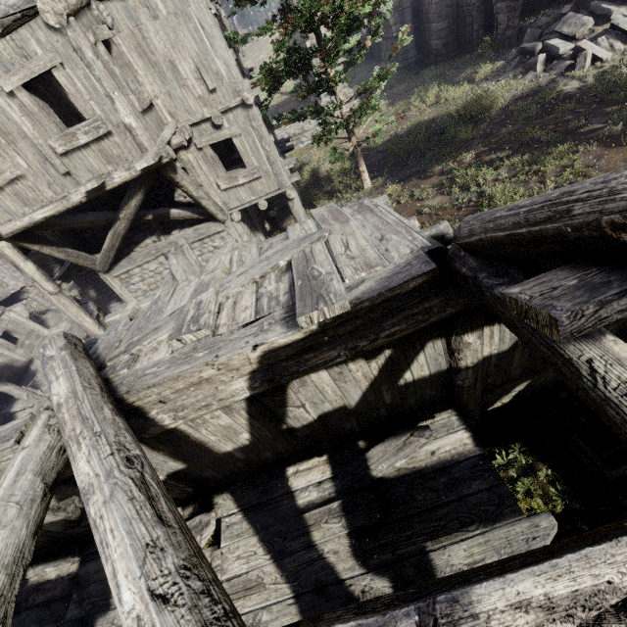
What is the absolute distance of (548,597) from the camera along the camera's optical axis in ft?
4.43

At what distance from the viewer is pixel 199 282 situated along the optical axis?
466 cm

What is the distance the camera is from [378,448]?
484cm

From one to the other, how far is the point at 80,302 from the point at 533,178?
72.9 ft

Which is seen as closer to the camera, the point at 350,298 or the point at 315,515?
the point at 350,298

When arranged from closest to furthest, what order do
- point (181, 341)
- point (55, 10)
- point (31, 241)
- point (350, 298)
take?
point (350, 298), point (181, 341), point (55, 10), point (31, 241)

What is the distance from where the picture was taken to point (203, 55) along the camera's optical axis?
8039 mm

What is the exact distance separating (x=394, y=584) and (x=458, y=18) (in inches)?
1012

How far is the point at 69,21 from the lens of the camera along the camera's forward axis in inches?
228

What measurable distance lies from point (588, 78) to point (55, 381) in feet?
53.7

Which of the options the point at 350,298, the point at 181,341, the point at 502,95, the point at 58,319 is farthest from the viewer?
the point at 58,319

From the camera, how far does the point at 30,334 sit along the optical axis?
1708 centimetres

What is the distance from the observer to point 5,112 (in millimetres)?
6434

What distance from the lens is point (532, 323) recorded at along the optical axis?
5.11 feet

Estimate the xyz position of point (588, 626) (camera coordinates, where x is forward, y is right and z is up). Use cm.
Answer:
(127, 111, -127)

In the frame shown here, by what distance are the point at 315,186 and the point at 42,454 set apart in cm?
1648

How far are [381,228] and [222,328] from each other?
2.32m

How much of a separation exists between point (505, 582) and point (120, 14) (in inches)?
457

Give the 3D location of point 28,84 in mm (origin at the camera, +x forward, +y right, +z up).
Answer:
(6410, -5819, 4677)

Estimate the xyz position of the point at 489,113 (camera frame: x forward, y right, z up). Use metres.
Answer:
(12.17, 6.83, 7.78)

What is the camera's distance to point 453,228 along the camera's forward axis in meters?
9.18

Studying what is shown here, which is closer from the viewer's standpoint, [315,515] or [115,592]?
[115,592]

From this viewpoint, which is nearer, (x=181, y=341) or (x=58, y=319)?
(x=181, y=341)
